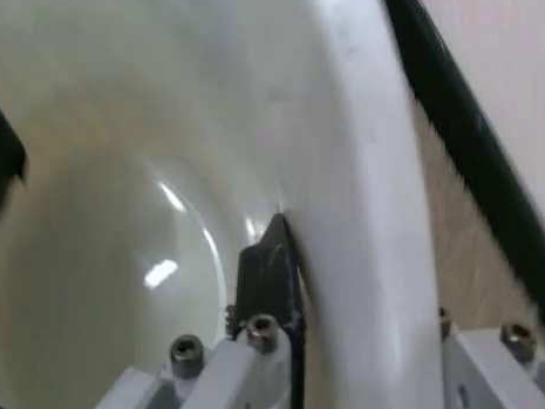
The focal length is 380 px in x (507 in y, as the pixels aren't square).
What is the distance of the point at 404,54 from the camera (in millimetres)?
349

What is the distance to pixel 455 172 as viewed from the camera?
1.187 feet

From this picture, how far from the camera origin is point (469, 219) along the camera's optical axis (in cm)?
35.9

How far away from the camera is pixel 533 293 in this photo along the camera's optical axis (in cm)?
34.3

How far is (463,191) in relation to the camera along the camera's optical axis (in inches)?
14.23

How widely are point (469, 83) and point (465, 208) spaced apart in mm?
93

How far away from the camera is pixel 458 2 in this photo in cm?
28.9

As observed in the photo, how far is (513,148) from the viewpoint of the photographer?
0.988 ft

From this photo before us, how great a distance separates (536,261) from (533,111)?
10.9cm

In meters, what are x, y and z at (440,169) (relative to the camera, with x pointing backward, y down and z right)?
(-0.363, -0.025, 0.159)

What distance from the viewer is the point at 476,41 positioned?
0.291 m

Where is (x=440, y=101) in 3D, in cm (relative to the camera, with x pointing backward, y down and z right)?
(-34.0, -6.8, 14.8)

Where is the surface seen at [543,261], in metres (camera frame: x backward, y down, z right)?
(-0.321, 0.037, 0.231)

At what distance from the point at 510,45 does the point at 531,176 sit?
0.081m

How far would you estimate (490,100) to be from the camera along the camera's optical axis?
301 mm
